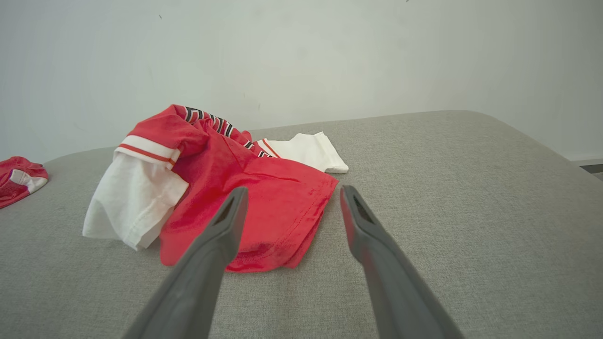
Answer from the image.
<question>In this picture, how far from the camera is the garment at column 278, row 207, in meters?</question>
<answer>0.223 meters</answer>
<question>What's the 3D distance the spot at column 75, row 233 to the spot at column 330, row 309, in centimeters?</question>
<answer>32.0 centimeters</answer>
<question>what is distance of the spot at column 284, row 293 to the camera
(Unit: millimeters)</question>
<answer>193 millimeters</answer>
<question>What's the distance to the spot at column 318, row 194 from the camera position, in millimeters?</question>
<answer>231 millimeters</answer>
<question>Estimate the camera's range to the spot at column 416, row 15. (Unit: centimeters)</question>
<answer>50.5 centimeters</answer>
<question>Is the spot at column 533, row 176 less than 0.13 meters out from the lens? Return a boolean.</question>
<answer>false</answer>
